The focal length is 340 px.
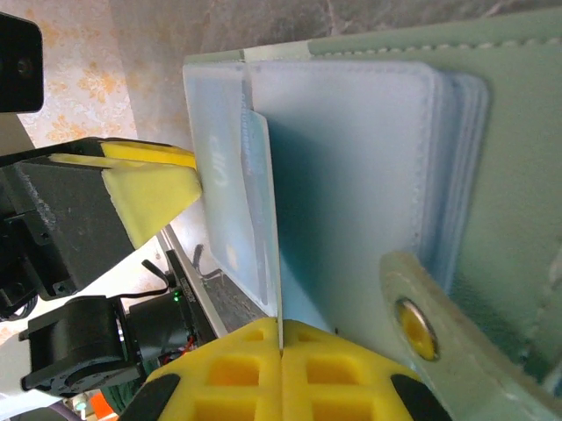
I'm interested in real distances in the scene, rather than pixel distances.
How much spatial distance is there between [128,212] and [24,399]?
0.928 ft

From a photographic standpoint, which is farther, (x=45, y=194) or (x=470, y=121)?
(x=45, y=194)

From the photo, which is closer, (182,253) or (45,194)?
(45,194)

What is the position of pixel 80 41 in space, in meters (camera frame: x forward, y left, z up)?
(0.500, 0.301, 0.245)

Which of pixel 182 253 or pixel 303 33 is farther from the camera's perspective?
pixel 182 253

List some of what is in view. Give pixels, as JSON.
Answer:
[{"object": "credit card", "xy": [264, 220]}]

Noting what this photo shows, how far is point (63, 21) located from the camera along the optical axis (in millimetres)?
483

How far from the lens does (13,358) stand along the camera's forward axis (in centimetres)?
30.9

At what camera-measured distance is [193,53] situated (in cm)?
16.7

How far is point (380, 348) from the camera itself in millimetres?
77

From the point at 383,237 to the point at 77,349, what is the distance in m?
0.342

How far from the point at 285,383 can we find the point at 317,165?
0.047 m

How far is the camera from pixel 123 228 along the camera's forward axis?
14.4cm

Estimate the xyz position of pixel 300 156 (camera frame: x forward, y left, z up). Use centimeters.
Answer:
(8.7, -0.4, 1.3)

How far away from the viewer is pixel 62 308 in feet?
1.092

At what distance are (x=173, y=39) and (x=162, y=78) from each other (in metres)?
0.058

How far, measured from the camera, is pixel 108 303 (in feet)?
1.149

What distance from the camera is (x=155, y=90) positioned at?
0.285 meters
